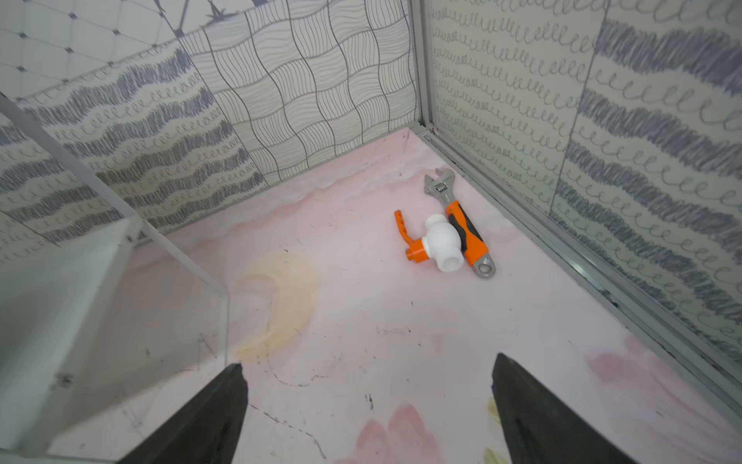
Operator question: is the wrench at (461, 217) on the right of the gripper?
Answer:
yes
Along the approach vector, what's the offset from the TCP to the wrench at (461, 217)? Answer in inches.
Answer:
Close to 10.4 in.
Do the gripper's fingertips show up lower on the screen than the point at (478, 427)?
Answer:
No.
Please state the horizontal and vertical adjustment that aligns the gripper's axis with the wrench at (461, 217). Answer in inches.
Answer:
The gripper should go 5.0 in to the right and 2.4 in down.
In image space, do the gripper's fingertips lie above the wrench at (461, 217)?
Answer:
No.
